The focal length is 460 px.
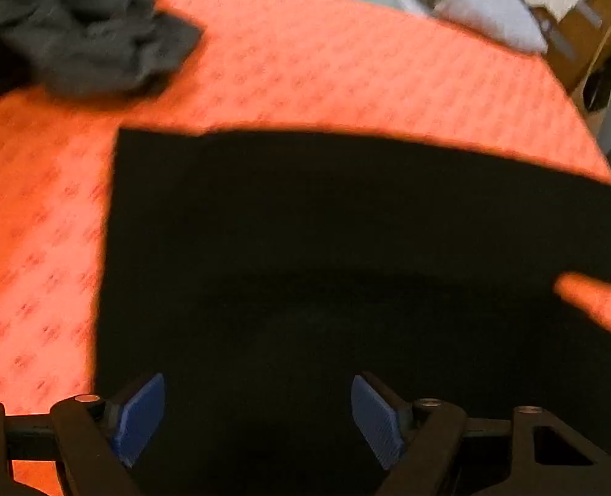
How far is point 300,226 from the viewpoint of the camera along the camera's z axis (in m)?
0.257

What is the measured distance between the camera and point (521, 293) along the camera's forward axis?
0.282 meters

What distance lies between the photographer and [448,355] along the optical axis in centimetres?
24.6

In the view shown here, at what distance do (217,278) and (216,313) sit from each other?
0.018m

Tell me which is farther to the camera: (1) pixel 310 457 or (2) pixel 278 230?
(2) pixel 278 230

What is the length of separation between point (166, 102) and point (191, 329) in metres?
0.172

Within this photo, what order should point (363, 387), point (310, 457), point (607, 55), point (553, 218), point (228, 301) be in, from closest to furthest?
point (363, 387)
point (310, 457)
point (228, 301)
point (553, 218)
point (607, 55)

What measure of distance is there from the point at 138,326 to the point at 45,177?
0.118 metres

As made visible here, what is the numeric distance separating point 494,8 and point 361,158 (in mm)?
355

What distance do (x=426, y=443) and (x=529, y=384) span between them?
0.213 m

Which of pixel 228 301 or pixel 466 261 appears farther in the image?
pixel 466 261

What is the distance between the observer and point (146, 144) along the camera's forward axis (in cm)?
26.5

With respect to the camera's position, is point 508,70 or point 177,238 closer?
point 177,238

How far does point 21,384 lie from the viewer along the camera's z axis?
0.181 m

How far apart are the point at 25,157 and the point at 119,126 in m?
0.065

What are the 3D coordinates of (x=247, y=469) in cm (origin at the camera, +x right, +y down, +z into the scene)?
(-2.5, 10.0, 18.8)

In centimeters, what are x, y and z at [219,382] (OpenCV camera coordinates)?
(-4.0, 6.3, 20.5)

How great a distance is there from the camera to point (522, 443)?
0.077 m

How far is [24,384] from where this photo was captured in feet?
0.596

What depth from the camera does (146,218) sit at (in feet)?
0.786

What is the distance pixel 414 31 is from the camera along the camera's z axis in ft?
1.508

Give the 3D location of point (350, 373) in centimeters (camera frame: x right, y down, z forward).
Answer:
(2.4, 6.3, 22.6)

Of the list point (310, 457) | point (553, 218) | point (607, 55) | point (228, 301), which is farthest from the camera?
point (607, 55)
